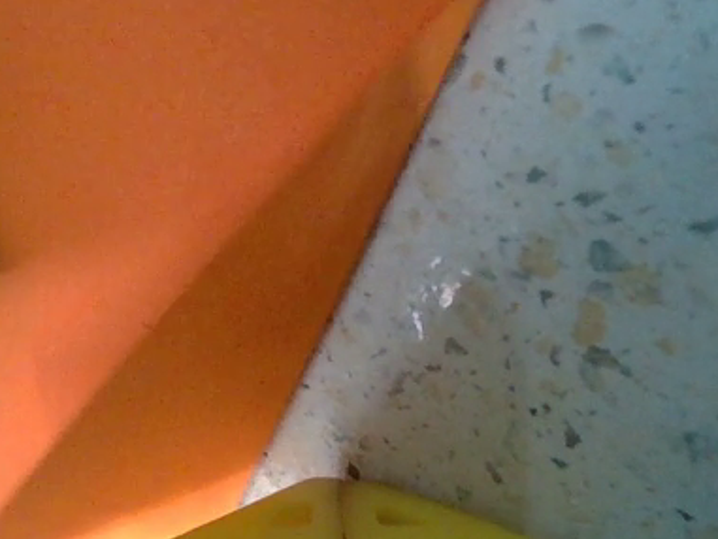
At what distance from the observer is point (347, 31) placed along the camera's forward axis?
6.5 cm

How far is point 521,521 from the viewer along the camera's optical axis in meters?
0.08

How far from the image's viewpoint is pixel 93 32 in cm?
7.6

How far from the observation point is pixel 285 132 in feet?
0.24

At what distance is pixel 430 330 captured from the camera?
0.246 ft

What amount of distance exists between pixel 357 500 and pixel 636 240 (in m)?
0.04

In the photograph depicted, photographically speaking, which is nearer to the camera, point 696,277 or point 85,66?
point 696,277

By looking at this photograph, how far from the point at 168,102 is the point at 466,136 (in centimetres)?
3.2

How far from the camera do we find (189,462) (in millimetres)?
108

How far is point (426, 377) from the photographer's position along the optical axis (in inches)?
3.07

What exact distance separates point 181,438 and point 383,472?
0.03 metres

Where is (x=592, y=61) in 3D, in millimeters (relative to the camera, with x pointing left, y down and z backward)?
(-18, -16, -55)

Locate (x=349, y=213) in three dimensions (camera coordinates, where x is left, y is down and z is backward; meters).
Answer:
(0.001, -0.006, -0.075)

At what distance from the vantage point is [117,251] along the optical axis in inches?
3.51

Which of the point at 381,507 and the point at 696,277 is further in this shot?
the point at 381,507

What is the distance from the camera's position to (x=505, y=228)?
65mm

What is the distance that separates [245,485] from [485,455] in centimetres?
4.4

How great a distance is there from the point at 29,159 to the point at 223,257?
2.7 centimetres

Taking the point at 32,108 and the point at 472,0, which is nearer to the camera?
the point at 472,0

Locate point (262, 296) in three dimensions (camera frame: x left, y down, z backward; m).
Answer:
(0.011, 0.003, -0.085)
